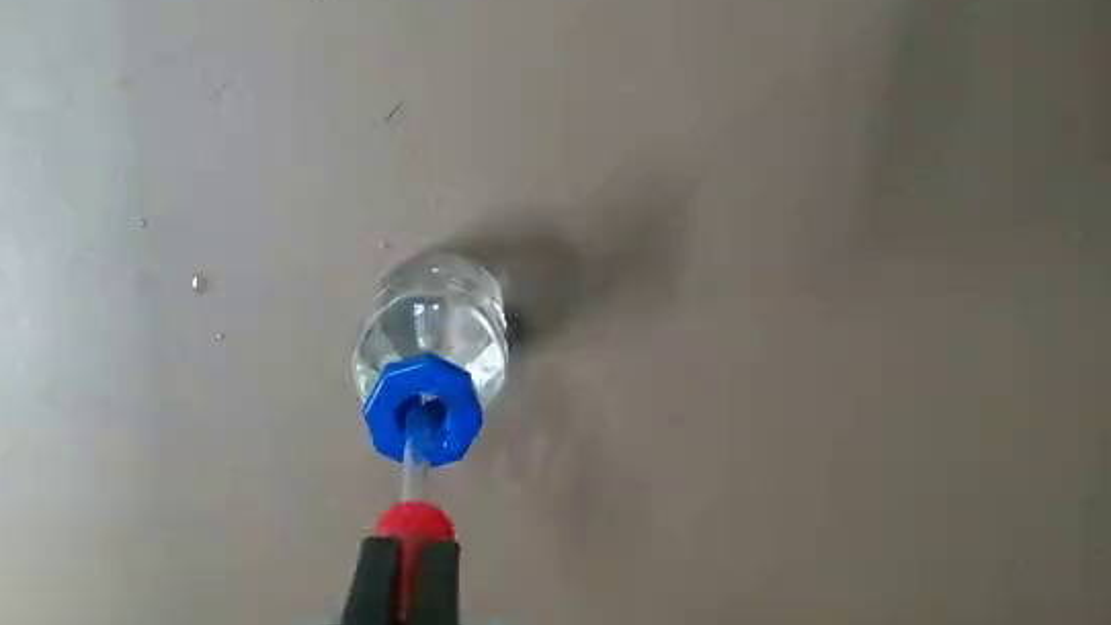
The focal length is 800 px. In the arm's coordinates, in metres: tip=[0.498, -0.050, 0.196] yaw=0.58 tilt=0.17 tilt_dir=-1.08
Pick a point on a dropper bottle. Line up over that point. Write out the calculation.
Dropper bottle: at (431, 355)
Where the gripper would land: (434, 395)
Error right in the picture ≈ -0.001 m
Error up in the picture ≈ 0.011 m
Picture right, in the arm's axes = (cos(yaw), sin(yaw)) = (cos(0.58), sin(0.58)) = (0.836, 0.548)
Picture up, in the arm's axes = (-sin(yaw), cos(yaw)) = (-0.548, 0.836)
Move = error right × picture right + error up × picture up = -0.001 × (0.836, 0.548) + 0.011 × (-0.548, 0.836) = (-0.007, 0.009) m
Target = tip + move = (0.498, -0.050) + (-0.007, 0.009) = (0.491, -0.041) m
Distance to move = √((-0.007)² + 0.009²) = 0.011 m
Already lined up (within 0.02 m)? 0.011 < 0.02, so yes
